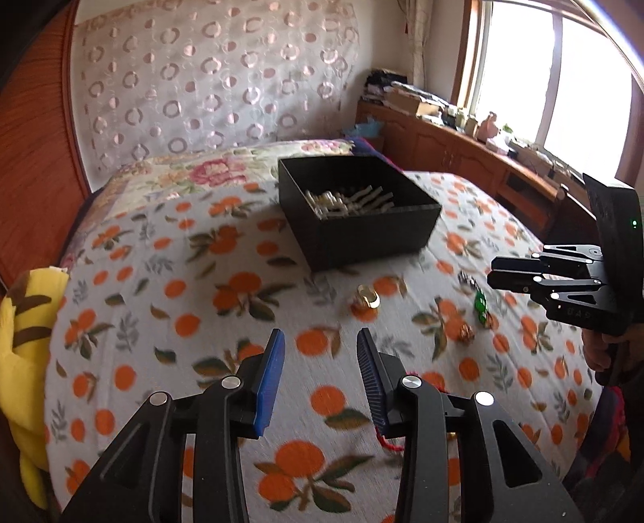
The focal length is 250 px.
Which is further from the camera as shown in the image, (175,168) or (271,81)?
(271,81)

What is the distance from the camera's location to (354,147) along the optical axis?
1.281 m

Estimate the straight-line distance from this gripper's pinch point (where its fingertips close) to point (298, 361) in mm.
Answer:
37

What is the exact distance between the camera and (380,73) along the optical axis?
1.573 metres

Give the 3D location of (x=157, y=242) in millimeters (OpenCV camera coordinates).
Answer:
(-175, -33, 222)

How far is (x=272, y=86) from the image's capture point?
5.011 feet

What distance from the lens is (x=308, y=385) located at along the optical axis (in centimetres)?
14.5

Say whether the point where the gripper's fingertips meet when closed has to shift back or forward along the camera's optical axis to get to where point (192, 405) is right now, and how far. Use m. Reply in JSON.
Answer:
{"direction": "back", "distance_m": 0.064}

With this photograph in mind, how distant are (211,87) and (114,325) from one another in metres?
1.984

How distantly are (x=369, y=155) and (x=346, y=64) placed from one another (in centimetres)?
208.8

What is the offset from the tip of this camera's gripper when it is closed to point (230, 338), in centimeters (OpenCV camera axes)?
(-6.3, 1.0, 3.1)

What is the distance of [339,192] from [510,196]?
4.049 feet

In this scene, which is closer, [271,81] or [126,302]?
[126,302]

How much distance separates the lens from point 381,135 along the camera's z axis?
5.681 ft

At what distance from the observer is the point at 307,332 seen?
0.564ft

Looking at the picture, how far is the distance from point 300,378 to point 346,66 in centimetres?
233.8

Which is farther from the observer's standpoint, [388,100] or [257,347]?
[388,100]

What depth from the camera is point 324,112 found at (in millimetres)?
1830

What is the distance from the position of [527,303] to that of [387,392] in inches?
9.96

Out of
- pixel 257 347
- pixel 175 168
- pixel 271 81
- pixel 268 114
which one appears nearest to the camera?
pixel 257 347

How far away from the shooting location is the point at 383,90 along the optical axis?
163.2 centimetres

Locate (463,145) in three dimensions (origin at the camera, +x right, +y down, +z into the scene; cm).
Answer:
(84.5, -76.9, 115.5)

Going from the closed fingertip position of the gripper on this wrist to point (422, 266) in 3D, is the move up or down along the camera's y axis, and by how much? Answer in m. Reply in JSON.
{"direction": "up", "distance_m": 0.042}

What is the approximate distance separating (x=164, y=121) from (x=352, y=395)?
2.123 m

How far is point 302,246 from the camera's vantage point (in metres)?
0.226

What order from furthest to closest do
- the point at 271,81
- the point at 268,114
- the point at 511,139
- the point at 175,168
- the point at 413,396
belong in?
the point at 268,114
the point at 271,81
the point at 511,139
the point at 175,168
the point at 413,396

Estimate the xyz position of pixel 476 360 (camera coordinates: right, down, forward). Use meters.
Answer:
(0.124, 0.069, 0.162)
